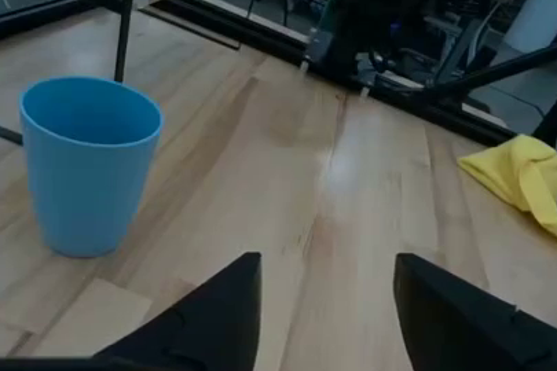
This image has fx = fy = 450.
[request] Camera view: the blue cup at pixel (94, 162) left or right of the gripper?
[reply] left
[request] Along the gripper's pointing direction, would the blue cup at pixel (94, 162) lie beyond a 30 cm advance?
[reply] nope
